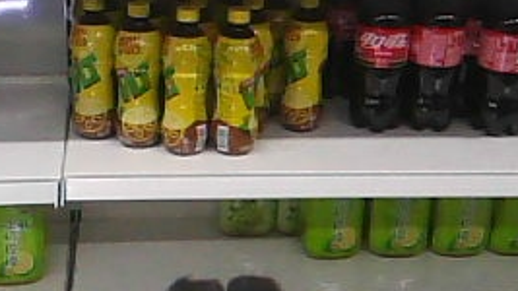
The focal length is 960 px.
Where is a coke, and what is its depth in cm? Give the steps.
Position in the image: (381, 57)
Opposite edges: (353, 56), (405, 62)
Span in the image = sqrt((405 - 353)^2 + (62 - 56)^2) = 52 px
Real span ≈ 7.5 cm
Depth = focal length * real span / span in the image = 960 * 7.5 / 52 = 138.5 cm
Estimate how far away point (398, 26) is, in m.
1.36
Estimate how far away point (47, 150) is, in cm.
133.9
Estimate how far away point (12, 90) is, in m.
1.52
